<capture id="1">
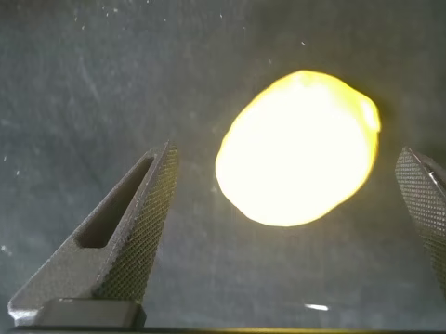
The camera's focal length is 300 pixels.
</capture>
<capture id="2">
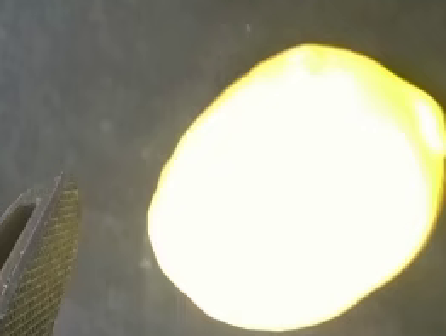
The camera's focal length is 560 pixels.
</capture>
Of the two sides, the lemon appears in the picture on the right.
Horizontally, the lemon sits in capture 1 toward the right.
